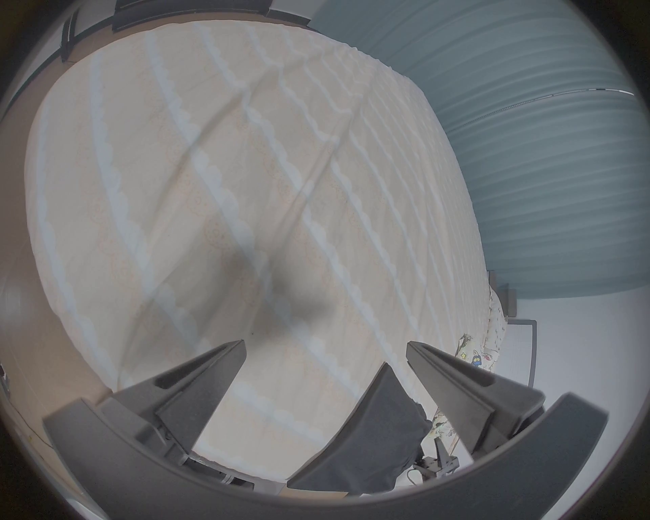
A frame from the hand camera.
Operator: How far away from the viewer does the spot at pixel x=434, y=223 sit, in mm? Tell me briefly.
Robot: The spot at pixel x=434, y=223 sits 369 millimetres from the camera.
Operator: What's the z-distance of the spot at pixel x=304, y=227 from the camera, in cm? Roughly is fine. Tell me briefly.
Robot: The depth of the spot at pixel x=304, y=227 is 17 centimetres.
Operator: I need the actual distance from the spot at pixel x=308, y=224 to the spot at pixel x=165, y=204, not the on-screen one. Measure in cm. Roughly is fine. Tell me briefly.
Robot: From the spot at pixel x=308, y=224 to the spot at pixel x=165, y=204 it is 12 centimetres.
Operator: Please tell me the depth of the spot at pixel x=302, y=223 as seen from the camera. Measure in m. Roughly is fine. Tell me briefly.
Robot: The spot at pixel x=302, y=223 lies at roughly 0.17 metres from the camera.
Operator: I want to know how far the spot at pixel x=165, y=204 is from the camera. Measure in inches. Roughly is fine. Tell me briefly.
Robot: The spot at pixel x=165, y=204 appears at a camera distance of 4 inches.
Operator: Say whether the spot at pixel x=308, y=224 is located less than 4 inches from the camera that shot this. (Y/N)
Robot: N
